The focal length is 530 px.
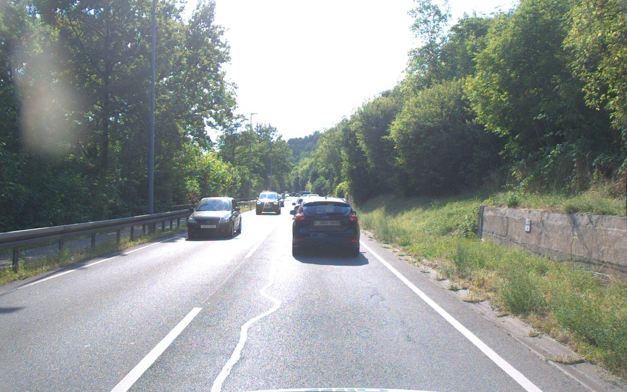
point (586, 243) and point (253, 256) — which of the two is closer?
point (586, 243)

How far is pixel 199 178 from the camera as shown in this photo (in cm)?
4688

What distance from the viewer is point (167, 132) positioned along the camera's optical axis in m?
30.2

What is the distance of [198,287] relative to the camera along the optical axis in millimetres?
8641

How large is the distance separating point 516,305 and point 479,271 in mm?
2963

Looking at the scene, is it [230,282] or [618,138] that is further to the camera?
[618,138]

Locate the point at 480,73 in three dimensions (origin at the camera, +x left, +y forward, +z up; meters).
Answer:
(-6.26, 20.37, 4.40)

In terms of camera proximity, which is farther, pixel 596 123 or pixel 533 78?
pixel 533 78

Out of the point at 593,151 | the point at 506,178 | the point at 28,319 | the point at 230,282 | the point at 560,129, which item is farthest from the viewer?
the point at 506,178

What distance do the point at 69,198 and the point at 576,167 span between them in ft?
59.4

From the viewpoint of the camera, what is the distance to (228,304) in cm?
736

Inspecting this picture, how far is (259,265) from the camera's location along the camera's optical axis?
458 inches

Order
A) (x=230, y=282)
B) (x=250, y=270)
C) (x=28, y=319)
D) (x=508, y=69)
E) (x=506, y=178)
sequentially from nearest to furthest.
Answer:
(x=28, y=319) → (x=230, y=282) → (x=250, y=270) → (x=508, y=69) → (x=506, y=178)

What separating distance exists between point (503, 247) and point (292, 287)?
19.6 feet

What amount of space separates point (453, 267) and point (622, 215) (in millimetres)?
3309

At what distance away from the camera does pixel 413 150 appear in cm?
2842

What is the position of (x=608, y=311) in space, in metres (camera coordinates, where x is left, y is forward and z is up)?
(-3.58, 6.52, -1.39)

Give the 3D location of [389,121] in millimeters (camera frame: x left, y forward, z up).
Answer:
(-4761, 35316, 4545)

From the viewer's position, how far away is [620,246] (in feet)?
26.8

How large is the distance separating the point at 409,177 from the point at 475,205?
12265 millimetres

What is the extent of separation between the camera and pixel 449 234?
16.4 metres

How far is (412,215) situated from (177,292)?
57.3 ft

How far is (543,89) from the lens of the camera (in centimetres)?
1842
